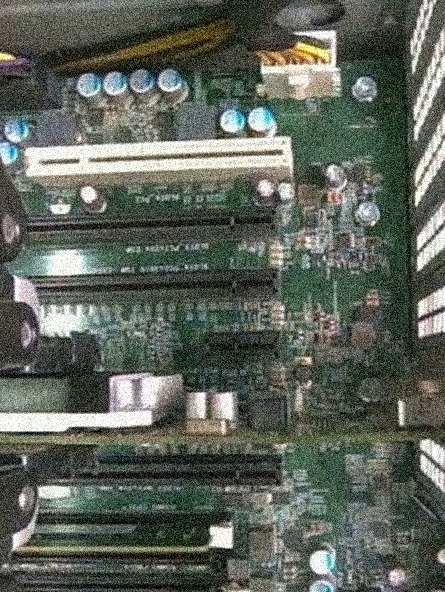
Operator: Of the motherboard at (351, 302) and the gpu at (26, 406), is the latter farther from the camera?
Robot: Nope
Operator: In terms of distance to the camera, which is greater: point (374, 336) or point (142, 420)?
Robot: Point (374, 336) is deeper.
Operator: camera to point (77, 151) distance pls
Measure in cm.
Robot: I'd say 21.5 cm.
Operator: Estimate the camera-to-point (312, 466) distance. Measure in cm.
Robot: Somewhere near 20.6 cm.
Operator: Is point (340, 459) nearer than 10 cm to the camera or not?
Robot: Nope
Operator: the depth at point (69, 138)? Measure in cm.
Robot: The depth is 22.6 cm.
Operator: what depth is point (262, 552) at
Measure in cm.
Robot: Maybe 20.1 cm.
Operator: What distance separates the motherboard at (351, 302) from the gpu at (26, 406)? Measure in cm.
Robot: I'd say 11.1 cm.
